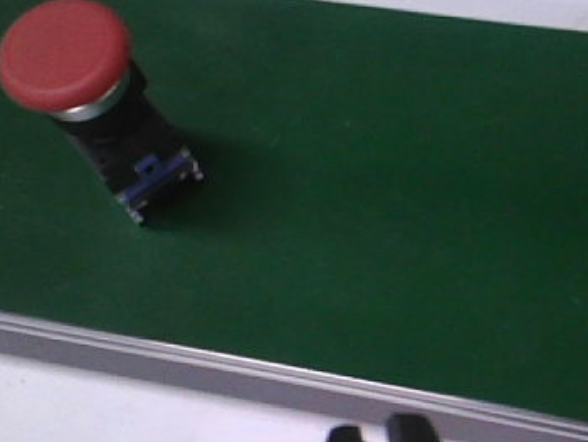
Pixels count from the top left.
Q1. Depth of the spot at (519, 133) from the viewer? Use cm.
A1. Around 29.1 centimeters

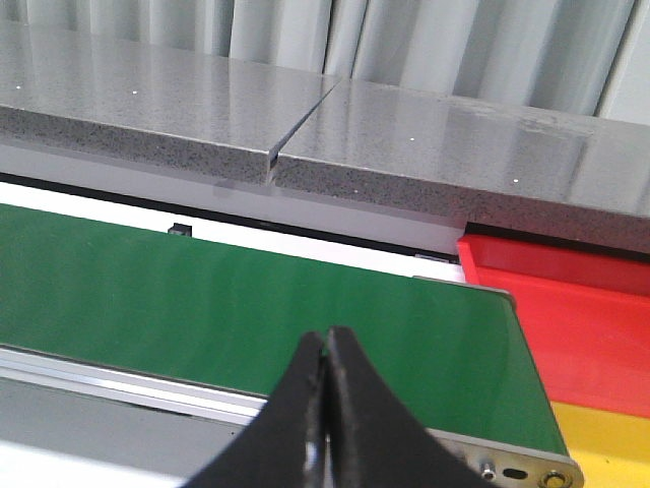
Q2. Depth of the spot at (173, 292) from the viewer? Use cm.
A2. Around 32.8 centimeters

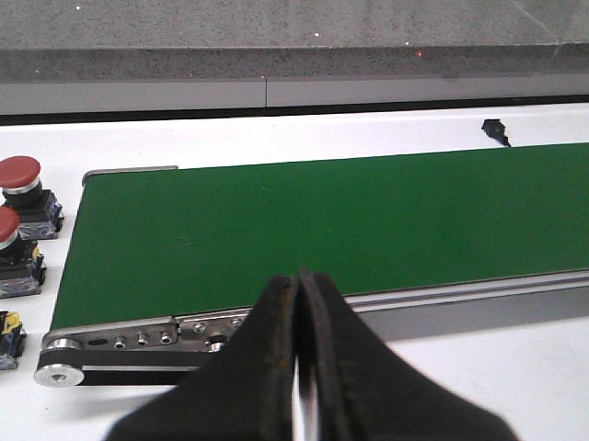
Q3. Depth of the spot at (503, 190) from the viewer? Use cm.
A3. Around 40.6 centimeters

